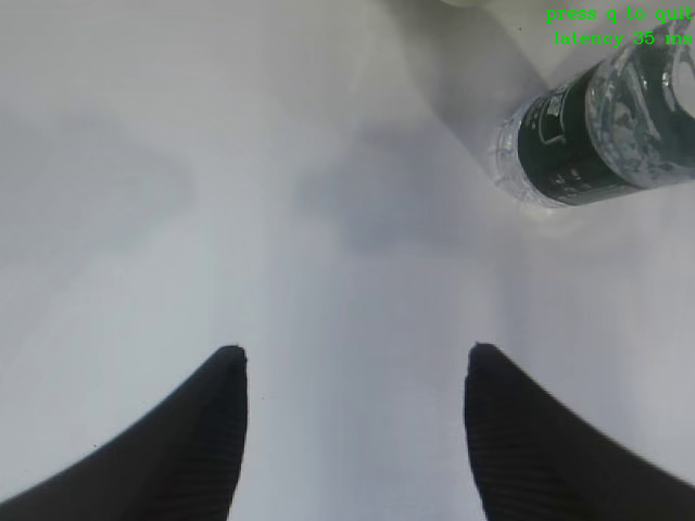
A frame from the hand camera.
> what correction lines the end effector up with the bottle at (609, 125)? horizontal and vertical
right by 3.5 in / up by 1.7 in
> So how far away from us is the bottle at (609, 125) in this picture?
7.5 in
